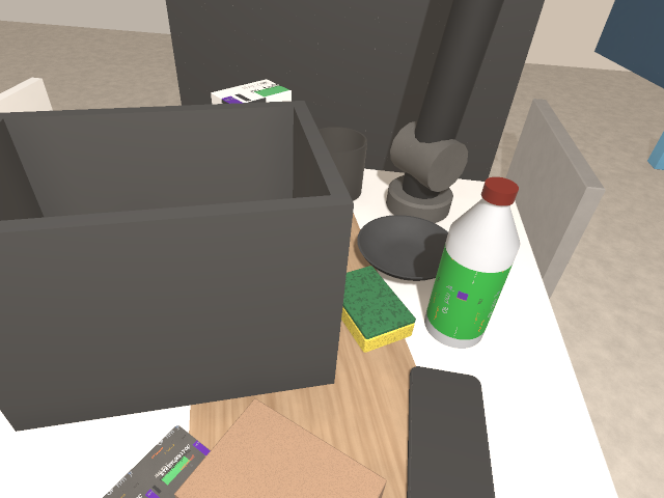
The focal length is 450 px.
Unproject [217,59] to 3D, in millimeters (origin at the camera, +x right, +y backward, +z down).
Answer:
(-233, -909, -385)

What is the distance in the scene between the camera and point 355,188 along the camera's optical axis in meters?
0.722

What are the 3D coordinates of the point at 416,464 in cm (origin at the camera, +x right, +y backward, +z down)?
(7.3, -39.8, 18.8)

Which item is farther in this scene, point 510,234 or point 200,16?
point 200,16

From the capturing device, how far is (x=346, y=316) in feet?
1.697

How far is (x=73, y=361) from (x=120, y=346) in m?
0.042

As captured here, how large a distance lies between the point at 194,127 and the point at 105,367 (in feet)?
0.799

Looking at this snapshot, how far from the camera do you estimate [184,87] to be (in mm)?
954

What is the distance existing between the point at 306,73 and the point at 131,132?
1.776 feet

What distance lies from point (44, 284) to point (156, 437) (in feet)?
0.600

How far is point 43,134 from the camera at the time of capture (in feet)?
1.386

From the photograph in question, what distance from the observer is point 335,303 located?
389mm

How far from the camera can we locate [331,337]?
0.417 metres

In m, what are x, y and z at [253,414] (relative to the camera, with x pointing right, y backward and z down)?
(-0.067, -0.381, 0.141)

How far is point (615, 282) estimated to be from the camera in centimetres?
202.8

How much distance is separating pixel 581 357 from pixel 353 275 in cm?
148.3

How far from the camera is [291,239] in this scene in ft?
1.097

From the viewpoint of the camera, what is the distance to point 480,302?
46.9 centimetres

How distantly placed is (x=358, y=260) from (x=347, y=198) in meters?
0.293

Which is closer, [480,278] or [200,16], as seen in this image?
[480,278]
